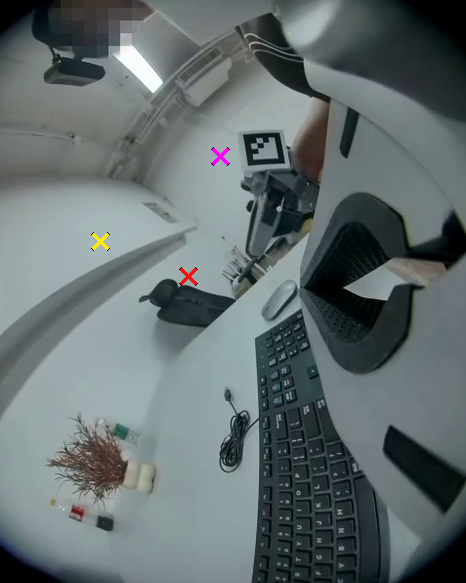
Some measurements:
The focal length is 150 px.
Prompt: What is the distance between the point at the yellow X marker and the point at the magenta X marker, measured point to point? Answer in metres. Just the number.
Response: 2.44

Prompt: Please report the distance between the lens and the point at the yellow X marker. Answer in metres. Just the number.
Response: 0.85

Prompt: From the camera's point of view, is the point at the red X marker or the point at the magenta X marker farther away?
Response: point at the magenta X marker

